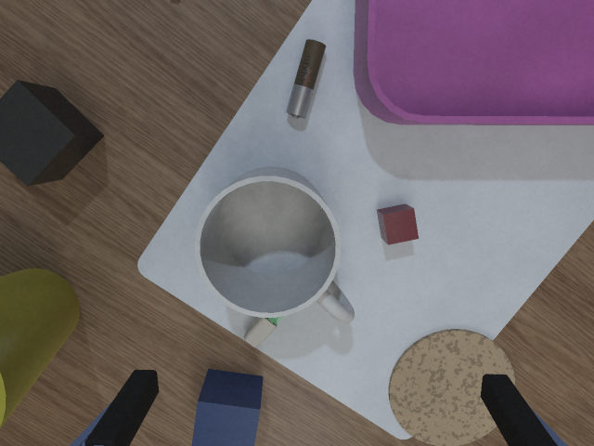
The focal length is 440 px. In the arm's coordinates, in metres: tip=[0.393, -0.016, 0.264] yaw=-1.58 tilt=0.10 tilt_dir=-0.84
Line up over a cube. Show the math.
Cube: pixel (397, 224)
Where the gripper would land: (296, 229)
Error right in the image ≈ 0.070 m
Error up in the image ≈ 0.007 m
Image right, in the arm's axes = (cos(yaw), sin(yaw)) = (cos(-1.58), sin(-1.58)) = (-0.009, -1.000)
Image up, in the arm's axes = (-sin(yaw), cos(yaw)) = (1.000, -0.009)
Move = error right · image right + error up · image up = 0.070 · (-0.009, -1.000) + 0.007 · (1.000, -0.009) = (0.006, -0.070) m
New position = tip + move = (0.393, -0.016) + (0.006, -0.070) = (0.399, -0.086) m
Distance to move = √(0.006² + (-0.070)²) = 0.070 m
Already lined up (within 0.02 m)? 0.070 ≥ 0.02, so no
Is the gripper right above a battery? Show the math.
Battery: pixel (305, 78)
Where the gripper would land: (296, 229)
Error right in the image ≈ 0.007 m
Error up in the image ≈ 0.106 m
Image right, in the arm's axes = (cos(yaw), sin(yaw)) = (cos(-1.58), sin(-1.58)) = (-0.009, -1.000)
Image up, in the arm's axes = (-sin(yaw), cos(yaw)) = (1.000, -0.009)
Move = error right · image right + error up · image up = 0.007 · (-0.009, -1.000) + 0.106 · (1.000, -0.009) = (0.106, -0.008) m
New position = tip + move = (0.393, -0.016) + (0.106, -0.008) = (0.499, -0.024) m
Distance to move = √(0.106² + (-0.008)²) = 0.106 m
Lined up (within 0.02 m)? 0.106 ≥ 0.02, so no
